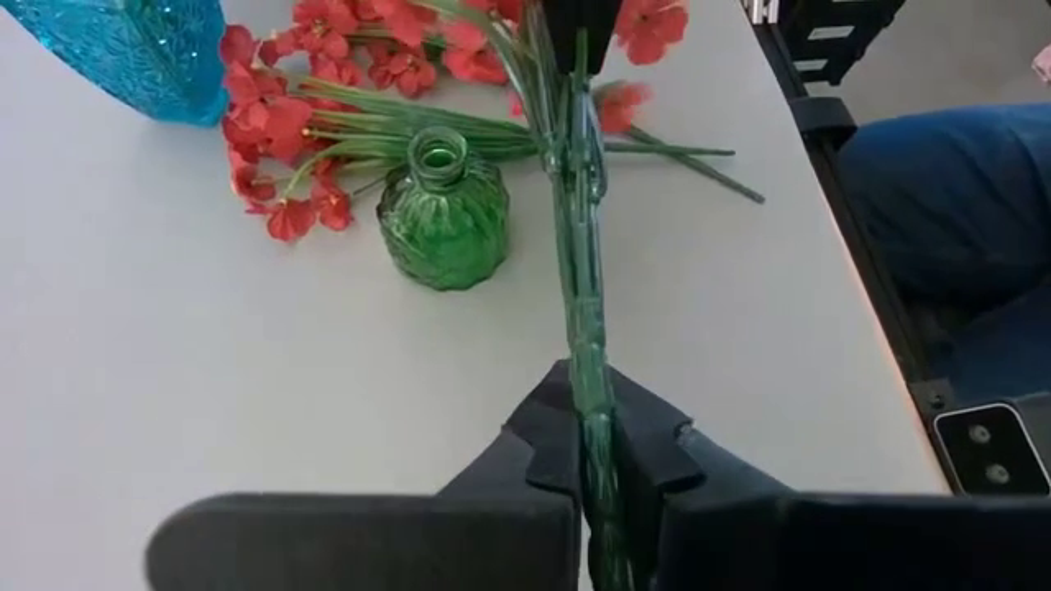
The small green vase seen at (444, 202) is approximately 6.9 centimetres in width.
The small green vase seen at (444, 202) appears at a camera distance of 24.3 centimetres.
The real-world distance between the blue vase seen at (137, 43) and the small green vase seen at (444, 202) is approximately 16.9 centimetres.
